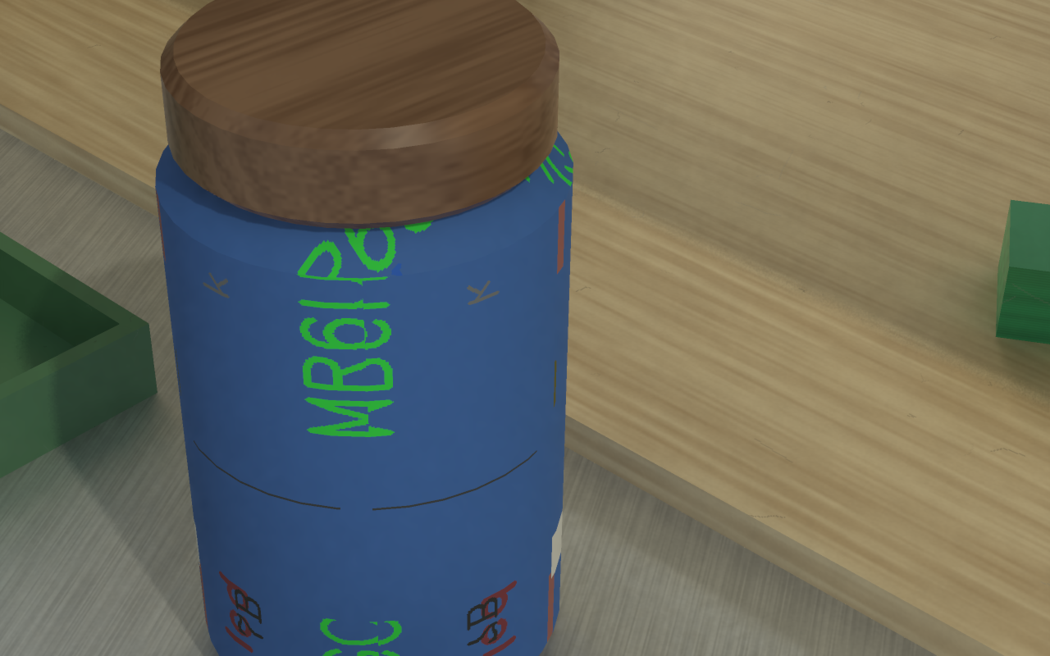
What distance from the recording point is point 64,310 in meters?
0.380

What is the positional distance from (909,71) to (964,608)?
20.6cm

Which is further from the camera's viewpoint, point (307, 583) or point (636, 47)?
point (636, 47)

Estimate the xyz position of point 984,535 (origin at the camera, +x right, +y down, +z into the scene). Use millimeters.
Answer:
(83, 37, 331)

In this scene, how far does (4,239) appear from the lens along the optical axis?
1.285ft

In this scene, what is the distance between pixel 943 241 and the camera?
0.414 m

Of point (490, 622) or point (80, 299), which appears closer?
point (490, 622)

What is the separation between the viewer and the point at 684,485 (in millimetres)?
343

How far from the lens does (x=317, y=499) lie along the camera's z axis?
26.8 cm

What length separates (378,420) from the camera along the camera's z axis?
25.9 cm

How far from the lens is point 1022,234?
1.257ft

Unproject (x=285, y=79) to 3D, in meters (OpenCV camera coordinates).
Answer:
(-0.032, -0.034, 0.250)

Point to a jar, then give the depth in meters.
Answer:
(370, 321), 0.250 meters

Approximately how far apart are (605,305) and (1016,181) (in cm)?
11.4

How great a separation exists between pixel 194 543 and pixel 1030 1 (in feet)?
0.999

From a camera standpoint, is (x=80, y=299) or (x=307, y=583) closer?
(x=307, y=583)

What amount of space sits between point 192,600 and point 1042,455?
0.161 meters

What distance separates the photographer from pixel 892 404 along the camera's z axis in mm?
363
